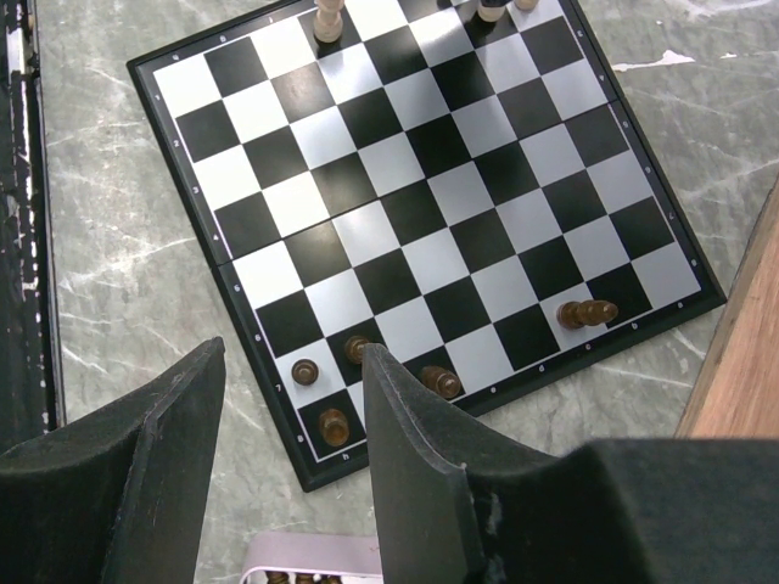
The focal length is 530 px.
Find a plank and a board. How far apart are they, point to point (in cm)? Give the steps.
Plank: pixel (755, 392), depth ~ 31.6 cm
Board: pixel (421, 183), depth ~ 32.1 cm
Offset across the image ~ 23.8 cm
Depth offset = 32.1 - 31.6 = 0.5 cm
Straight-line distance = sqrt(offset across the image**2 + depth offset**2) = sqrt(23.8**2 + 0.5**2) = 23.8 cm
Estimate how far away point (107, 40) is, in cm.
34.4
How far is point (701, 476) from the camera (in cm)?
3.2
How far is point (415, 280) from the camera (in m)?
0.316
